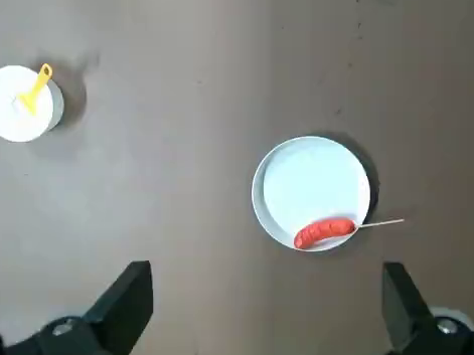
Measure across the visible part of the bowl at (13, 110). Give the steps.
Real size ≈ 12.2 cm
Opposite edges: (3, 138), (36, 72)
Apparent size = √((36 − 3)² + (138 − 72)²) = 74 px
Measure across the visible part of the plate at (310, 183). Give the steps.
Real size ≈ 18.7 cm
Opposite edges: (251, 194), (369, 194)
Apparent size = 369 − 251 = 118 px
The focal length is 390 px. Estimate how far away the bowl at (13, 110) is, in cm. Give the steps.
Distance = focal length × real size / apparent size = 390 × 12.2 / 74 = 64.3 cm
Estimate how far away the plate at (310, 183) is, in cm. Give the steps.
Distance = focal length × real size / apparent size = 390 × 18.7 / 118 = 61.8 cm
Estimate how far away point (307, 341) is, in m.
0.650
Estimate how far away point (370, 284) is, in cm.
63.2
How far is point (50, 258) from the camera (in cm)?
67.4
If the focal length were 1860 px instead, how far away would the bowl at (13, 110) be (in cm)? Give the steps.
Distance = focal length × real size / apparent size = 1860 × 12.2 / 74 = 306.6 cm
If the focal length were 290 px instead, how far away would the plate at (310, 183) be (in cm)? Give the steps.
Distance = focal length × real size / apparent size = 290 × 18.7 / 118 = 46.0 cm
